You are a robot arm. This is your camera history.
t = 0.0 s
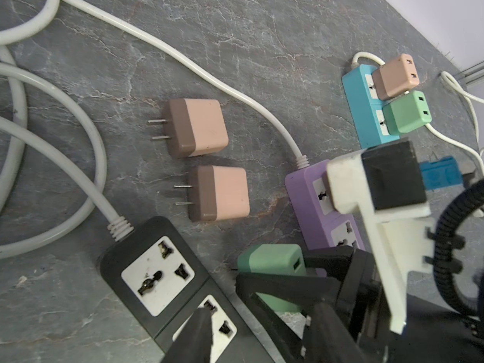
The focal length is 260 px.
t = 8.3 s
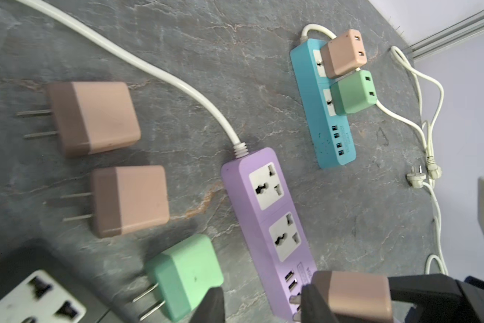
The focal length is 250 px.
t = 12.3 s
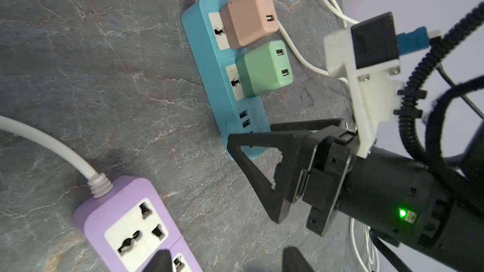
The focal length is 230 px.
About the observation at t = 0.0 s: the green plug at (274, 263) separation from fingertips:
98 mm
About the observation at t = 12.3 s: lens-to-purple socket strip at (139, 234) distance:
159 mm
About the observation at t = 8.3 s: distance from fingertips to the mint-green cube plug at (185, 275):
102 mm
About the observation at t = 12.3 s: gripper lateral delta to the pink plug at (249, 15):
right: 27 mm
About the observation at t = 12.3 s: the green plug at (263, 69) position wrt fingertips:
right: 41 mm, up: 40 mm, forward: 156 mm
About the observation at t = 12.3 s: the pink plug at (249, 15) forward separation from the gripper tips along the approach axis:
167 mm
